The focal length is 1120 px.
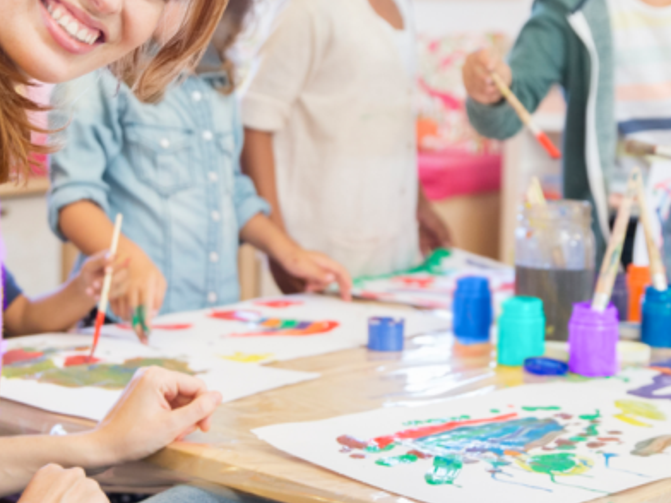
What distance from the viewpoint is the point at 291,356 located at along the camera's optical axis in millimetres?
1203

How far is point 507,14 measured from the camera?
4.67m

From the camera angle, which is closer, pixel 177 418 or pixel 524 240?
pixel 177 418

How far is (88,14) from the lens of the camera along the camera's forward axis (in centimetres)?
82

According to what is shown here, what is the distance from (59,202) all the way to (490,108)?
2.01ft

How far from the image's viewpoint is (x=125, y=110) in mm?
1564

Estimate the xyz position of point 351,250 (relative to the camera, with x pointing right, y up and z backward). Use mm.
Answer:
(28, 2, -1893)

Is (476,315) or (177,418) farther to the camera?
(476,315)

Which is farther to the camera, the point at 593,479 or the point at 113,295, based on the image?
the point at 113,295

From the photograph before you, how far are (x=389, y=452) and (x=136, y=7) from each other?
389 millimetres

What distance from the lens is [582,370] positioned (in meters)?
1.12

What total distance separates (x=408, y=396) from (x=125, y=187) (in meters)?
0.70

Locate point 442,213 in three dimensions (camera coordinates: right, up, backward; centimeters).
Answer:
(32, 12, -334)

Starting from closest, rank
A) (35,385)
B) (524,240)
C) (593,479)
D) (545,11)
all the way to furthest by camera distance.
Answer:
1. (593,479)
2. (35,385)
3. (524,240)
4. (545,11)

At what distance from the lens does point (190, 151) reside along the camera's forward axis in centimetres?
163

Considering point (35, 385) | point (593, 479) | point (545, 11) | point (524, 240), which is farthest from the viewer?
point (545, 11)

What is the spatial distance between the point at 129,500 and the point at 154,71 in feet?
1.52

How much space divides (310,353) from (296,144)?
2.50 ft

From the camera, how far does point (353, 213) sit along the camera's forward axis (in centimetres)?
189

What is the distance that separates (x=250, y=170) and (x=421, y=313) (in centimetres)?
53

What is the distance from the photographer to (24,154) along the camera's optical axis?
85 cm

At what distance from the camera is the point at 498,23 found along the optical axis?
4684 millimetres

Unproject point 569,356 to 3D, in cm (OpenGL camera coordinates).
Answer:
(24, -11, -116)
